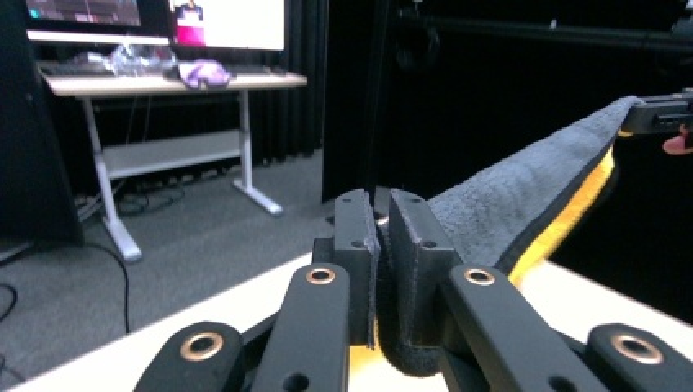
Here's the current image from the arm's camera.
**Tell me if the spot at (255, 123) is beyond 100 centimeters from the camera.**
yes

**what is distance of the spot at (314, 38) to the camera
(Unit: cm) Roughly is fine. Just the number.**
252

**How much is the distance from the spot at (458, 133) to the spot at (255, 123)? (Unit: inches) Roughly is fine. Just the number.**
68

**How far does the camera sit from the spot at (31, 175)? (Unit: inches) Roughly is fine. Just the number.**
51

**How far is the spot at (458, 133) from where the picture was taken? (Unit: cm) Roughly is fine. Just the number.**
120

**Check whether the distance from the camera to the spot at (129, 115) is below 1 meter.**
no

